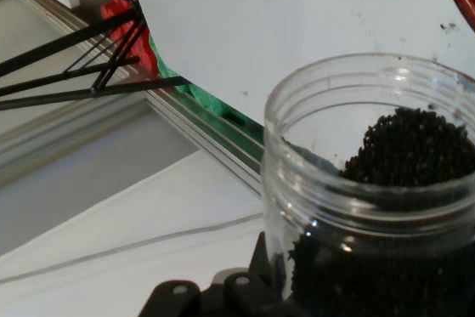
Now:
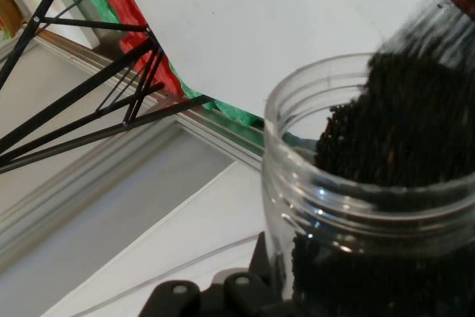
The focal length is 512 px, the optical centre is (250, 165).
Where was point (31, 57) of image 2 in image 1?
[4, 6]
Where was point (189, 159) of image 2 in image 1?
[152, 139]
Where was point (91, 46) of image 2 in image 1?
[70, 5]
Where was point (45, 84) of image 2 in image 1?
[13, 36]
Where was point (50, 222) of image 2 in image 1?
out of view
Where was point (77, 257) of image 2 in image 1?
[17, 220]
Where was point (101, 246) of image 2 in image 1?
[45, 213]
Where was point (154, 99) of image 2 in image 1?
[126, 71]
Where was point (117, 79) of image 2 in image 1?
[91, 44]
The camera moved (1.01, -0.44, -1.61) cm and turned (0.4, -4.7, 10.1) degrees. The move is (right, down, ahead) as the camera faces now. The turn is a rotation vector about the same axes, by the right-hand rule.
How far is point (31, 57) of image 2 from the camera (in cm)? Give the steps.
Match in image 1: (4, 6)
Lens distortion: small
Corrected for the turn = (4, 6) rotated by (-0.4, 4.7, -10.1) degrees = (32, 56)
Shift in x = 32 - 31 = 1 px, too small to triangulate
Depth by eye ≈ 223.6 cm
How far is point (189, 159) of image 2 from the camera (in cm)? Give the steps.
Match in image 1: (152, 139)
Lens distortion: small
Corrected for the turn = (152, 139) rotated by (-0.4, 4.7, -10.1) degrees = (192, 157)
Shift in x = 192 - 189 = 3 px, too small to triangulate
Depth by eye ≈ 109.1 cm
